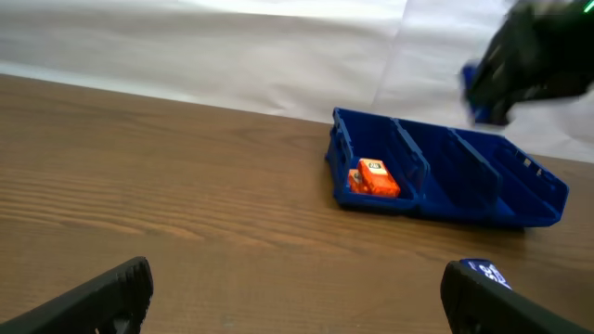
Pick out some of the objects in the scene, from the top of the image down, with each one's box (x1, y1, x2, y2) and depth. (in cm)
1. blue plastic bin: [326, 108, 569, 226]; 48.4 cm
2. orange packet: [357, 159, 401, 198]; 39.1 cm
3. orange packet: [348, 169, 368, 194]; 39.9 cm

